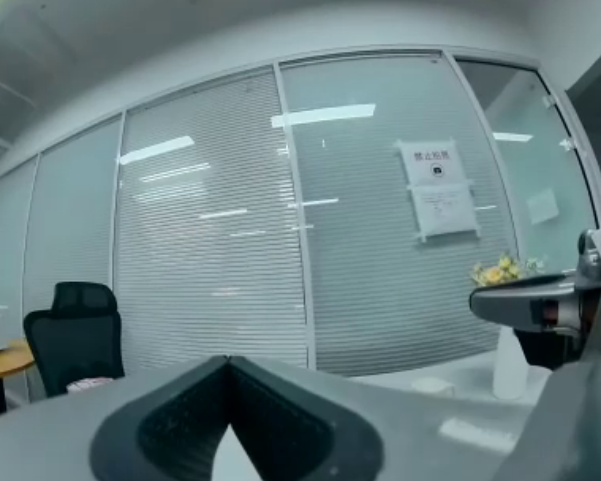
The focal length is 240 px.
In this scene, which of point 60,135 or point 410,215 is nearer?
point 410,215

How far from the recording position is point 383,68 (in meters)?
1.241

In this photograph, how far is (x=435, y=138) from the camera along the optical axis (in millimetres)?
1159

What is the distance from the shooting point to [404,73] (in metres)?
1.233

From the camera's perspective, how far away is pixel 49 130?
4.041ft

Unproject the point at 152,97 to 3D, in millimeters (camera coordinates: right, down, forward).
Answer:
(-917, -979, 1221)

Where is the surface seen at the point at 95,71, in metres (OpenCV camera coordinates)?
(-1.701, -1.575, 1.325)

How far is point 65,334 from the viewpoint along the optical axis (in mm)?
650

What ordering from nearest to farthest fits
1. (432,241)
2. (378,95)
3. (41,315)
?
(41,315)
(432,241)
(378,95)

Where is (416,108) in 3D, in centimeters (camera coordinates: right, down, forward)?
(64.8, -67.8, 119.0)

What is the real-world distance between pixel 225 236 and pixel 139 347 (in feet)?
2.495

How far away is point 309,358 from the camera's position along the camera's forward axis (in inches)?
39.32

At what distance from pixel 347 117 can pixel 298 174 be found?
41.1cm

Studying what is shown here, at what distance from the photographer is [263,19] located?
52.83 inches

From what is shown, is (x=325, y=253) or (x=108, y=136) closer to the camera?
(x=325, y=253)

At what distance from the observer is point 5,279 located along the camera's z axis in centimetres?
100.9

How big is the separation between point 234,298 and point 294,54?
56.06 inches

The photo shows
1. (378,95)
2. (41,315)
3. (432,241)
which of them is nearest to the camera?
(41,315)

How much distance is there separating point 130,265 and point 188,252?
376 millimetres

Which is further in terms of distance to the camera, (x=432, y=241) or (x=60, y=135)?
(x=60, y=135)

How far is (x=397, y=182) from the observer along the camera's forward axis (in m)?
1.128

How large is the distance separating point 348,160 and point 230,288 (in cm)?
82.7

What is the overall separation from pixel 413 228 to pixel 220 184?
3.070 ft
